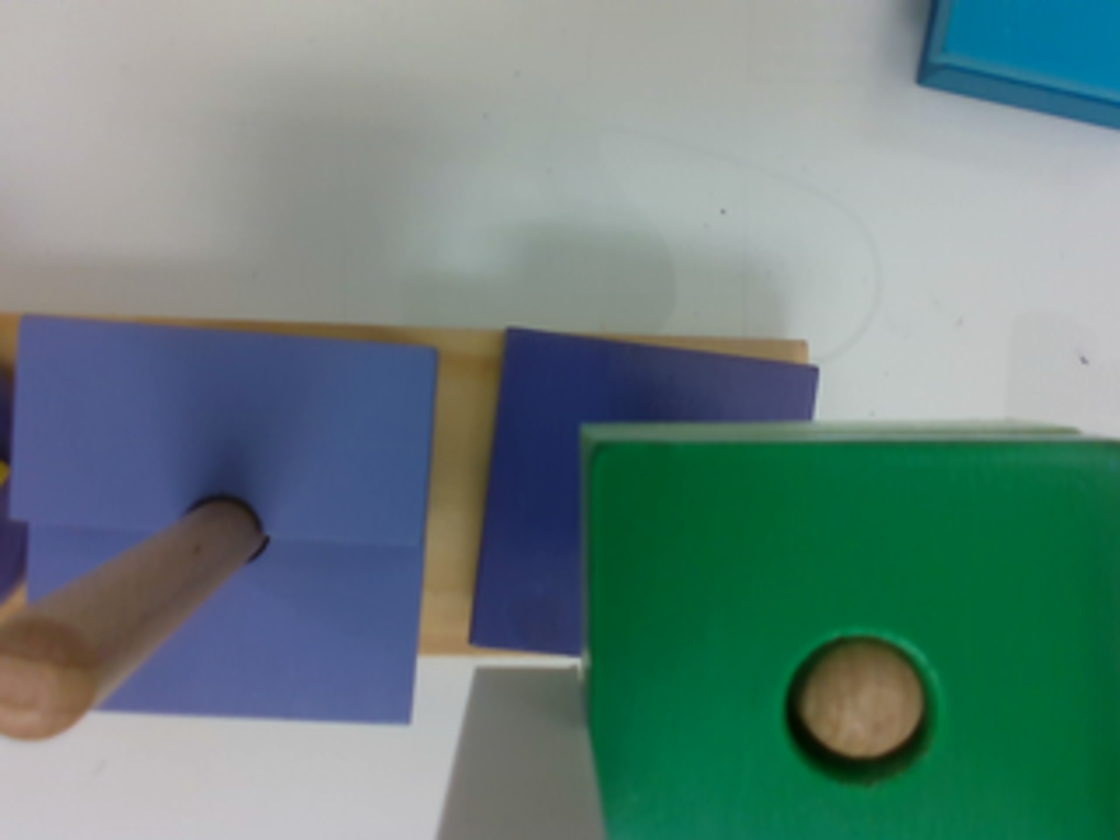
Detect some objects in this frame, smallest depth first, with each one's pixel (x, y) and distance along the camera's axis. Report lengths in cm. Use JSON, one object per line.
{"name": "blue block", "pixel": [120, 428], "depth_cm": 20.0}
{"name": "purple wooden block", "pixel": [12, 533], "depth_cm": 25.0}
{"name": "blue block", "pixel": [530, 568], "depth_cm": 26.0}
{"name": "wooden peg board", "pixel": [470, 358], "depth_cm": 27.9}
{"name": "blue block", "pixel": [1055, 57], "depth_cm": 28.4}

